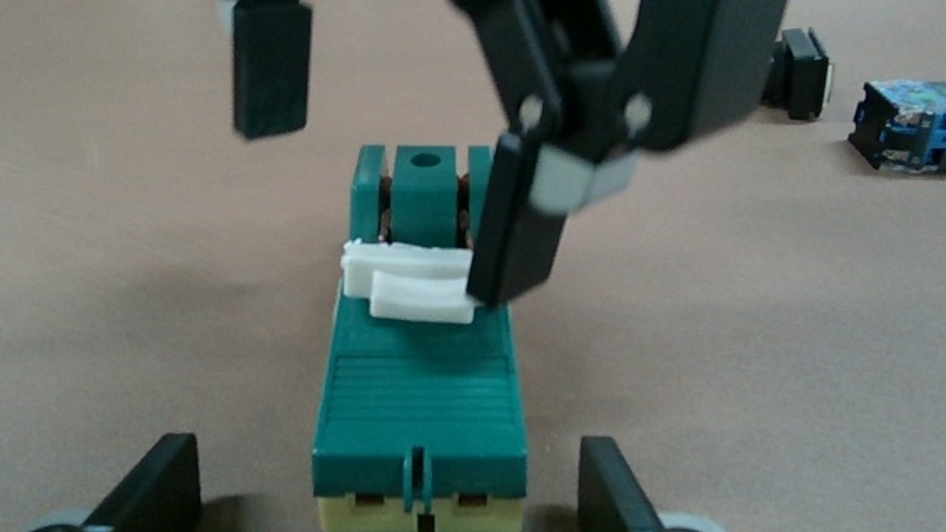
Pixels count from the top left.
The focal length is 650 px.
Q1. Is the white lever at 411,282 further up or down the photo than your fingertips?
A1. Up.

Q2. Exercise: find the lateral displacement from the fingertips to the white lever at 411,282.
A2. Right by 0.6 centimetres.

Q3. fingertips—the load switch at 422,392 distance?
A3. 4.0 centimetres.

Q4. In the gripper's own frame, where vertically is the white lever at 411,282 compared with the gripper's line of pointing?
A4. Up by 5.2 centimetres.

